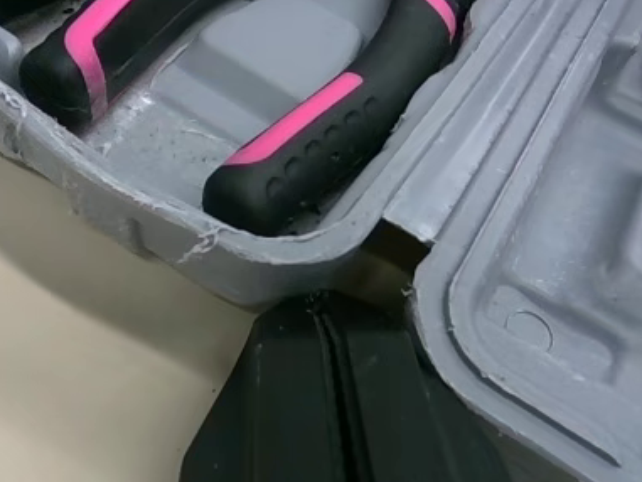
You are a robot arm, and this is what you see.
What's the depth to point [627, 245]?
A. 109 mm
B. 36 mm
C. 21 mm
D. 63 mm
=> A.
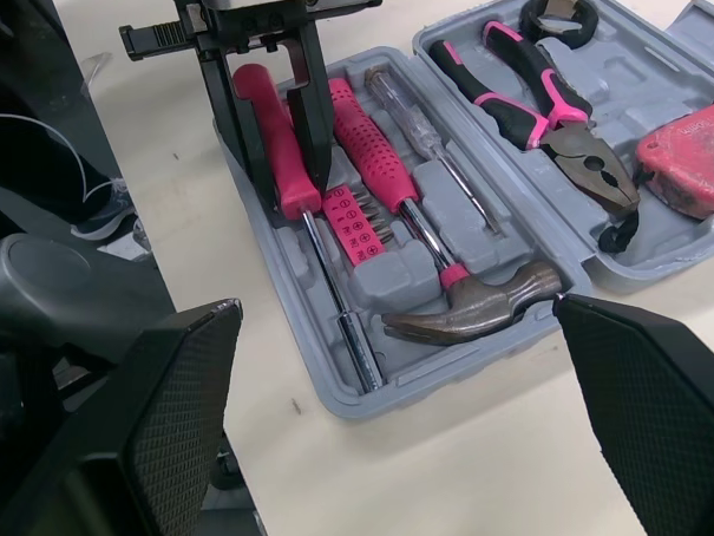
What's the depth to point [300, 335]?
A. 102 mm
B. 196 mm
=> B.
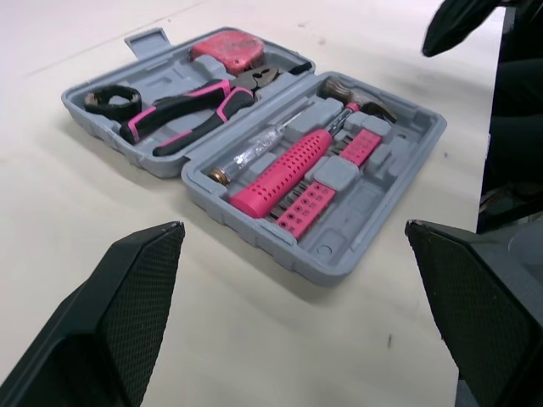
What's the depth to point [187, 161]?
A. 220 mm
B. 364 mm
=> A.
